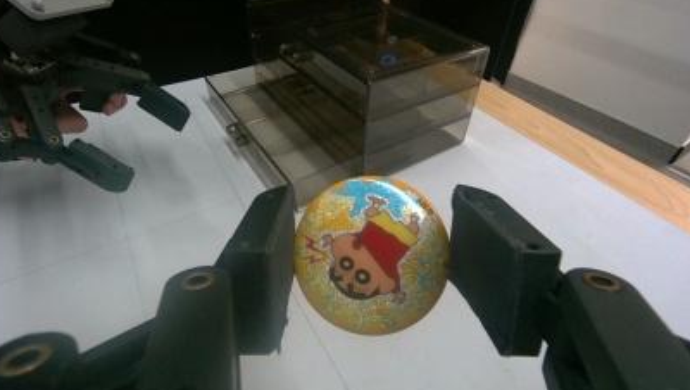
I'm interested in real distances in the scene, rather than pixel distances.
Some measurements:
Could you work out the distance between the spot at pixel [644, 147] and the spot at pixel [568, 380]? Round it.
approx. 1.71 m

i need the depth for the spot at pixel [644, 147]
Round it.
approx. 1.39 m

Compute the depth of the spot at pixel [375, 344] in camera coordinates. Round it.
approx. 0.23 m

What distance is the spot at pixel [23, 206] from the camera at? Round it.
approx. 0.31 m

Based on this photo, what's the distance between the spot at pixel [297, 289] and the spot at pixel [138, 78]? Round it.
approx. 0.21 m

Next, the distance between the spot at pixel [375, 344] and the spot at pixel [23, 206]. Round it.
approx. 0.32 m

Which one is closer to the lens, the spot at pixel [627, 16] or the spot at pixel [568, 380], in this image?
the spot at pixel [568, 380]

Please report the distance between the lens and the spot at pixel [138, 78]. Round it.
approx. 0.29 m

